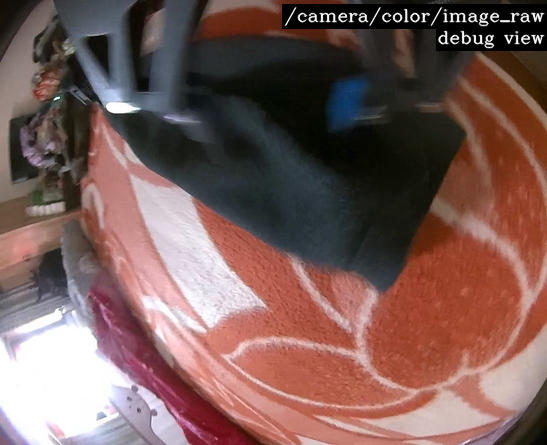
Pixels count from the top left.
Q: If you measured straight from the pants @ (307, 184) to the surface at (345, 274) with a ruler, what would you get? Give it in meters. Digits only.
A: 0.101
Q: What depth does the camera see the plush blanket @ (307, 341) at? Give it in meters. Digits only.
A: 0.218
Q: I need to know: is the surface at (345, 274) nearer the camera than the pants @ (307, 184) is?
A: Nope.
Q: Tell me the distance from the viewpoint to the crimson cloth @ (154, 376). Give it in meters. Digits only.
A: 0.532
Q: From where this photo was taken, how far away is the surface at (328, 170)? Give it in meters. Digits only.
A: 0.113
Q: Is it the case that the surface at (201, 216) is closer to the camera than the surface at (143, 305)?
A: Yep.
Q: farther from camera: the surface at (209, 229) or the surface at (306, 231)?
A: surface at (209, 229)
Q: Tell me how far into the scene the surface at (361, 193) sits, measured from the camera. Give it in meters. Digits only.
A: 0.113
